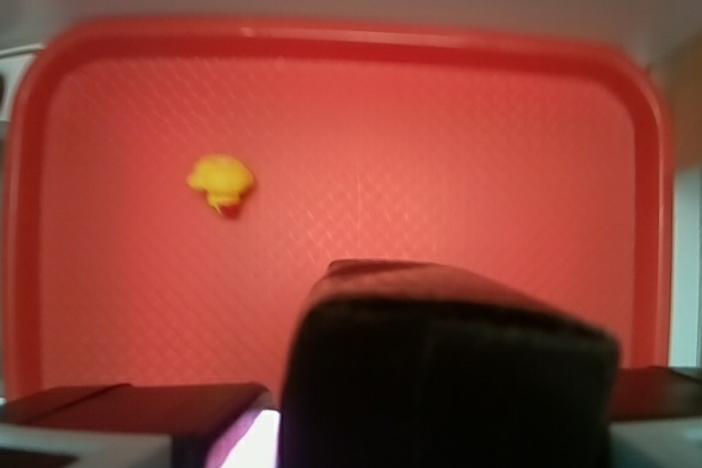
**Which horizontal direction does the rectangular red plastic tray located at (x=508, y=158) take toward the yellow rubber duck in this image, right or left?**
left

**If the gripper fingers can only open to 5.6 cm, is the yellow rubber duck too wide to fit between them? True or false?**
false

